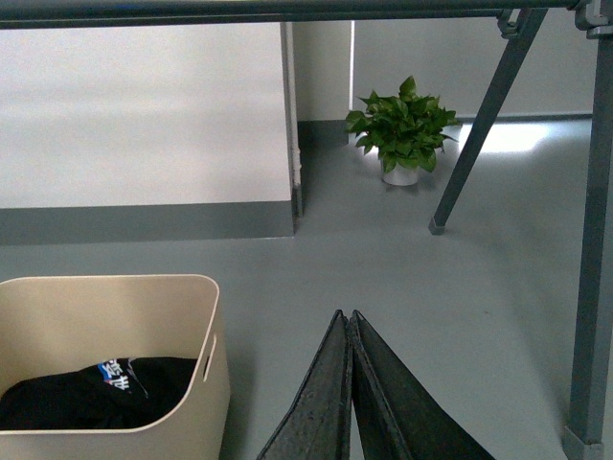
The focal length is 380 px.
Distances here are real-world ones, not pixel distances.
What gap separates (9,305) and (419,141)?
4.028ft

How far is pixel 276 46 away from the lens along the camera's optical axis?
0.877 meters

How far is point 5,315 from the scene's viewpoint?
22.73 inches

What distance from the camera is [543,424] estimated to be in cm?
62.2

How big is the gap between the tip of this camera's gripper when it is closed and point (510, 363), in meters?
0.768

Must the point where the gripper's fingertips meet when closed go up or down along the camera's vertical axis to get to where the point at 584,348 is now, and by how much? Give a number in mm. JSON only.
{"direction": "down", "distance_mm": 134}

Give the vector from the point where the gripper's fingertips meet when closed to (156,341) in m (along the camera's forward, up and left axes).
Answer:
(0.539, -0.158, 0.261)

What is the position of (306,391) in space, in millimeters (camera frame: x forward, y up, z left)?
(70, -29, 0)

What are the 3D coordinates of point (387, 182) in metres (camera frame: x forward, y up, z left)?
(1.489, 0.203, -0.314)

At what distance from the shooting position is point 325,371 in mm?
75

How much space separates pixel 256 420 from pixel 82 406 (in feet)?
0.887

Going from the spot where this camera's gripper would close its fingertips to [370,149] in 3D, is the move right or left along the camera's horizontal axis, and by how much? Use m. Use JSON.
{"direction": "right", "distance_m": 0.225}

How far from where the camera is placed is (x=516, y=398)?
663mm

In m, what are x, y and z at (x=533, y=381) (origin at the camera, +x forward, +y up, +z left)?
(0.691, -0.269, -0.414)

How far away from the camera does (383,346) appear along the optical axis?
0.274ft

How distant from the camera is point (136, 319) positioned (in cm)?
61.4

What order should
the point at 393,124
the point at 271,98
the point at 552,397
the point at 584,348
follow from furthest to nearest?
the point at 393,124
the point at 271,98
the point at 552,397
the point at 584,348

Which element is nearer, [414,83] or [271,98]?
[271,98]

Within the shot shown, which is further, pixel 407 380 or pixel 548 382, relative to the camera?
pixel 548 382

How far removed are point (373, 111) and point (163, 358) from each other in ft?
3.760

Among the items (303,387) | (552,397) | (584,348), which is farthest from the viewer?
(552,397)

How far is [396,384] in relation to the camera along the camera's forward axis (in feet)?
0.236

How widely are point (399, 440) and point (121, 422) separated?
0.631 metres

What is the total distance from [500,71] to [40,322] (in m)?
0.918

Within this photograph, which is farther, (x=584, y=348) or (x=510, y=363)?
(x=510, y=363)

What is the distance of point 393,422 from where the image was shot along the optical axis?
64 millimetres
